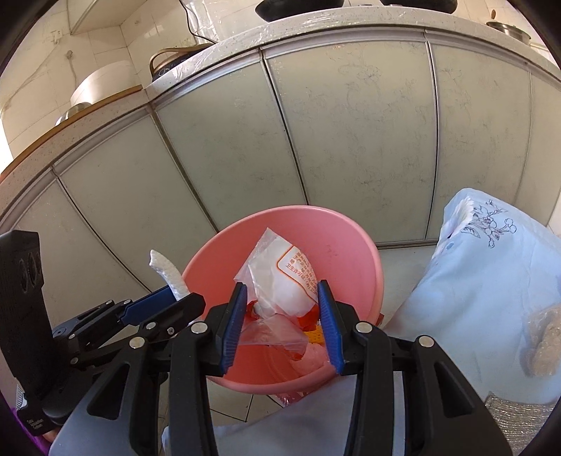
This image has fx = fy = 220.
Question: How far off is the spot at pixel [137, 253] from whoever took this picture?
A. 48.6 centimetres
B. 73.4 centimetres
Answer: A

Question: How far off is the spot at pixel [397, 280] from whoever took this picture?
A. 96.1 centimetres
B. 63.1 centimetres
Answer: B

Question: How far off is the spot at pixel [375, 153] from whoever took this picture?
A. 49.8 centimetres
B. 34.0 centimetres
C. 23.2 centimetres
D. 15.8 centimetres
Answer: A

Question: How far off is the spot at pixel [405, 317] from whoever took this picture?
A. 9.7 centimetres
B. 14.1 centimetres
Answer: B

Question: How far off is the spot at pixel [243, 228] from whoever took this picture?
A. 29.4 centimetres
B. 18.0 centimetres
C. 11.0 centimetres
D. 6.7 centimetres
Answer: A

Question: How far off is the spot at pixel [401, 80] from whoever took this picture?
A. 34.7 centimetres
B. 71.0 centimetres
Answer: A

